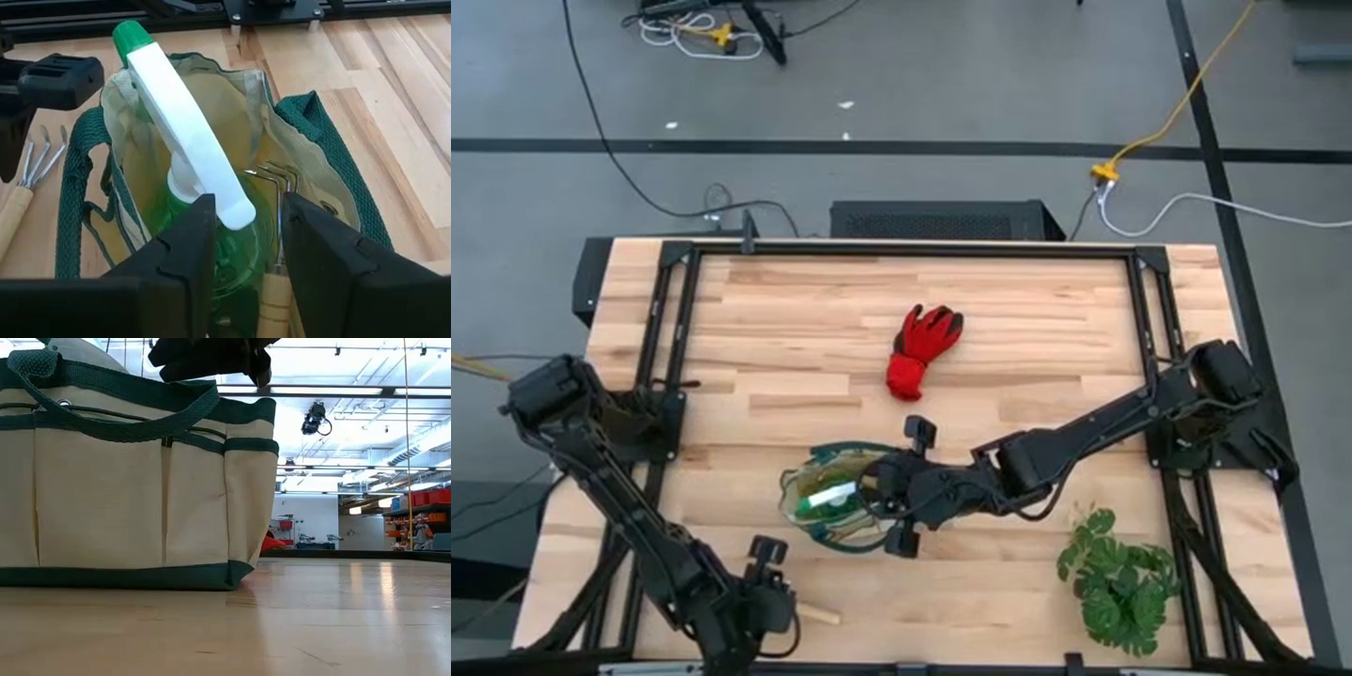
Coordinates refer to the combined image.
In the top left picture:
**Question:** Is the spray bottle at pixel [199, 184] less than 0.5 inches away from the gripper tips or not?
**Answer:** Nope

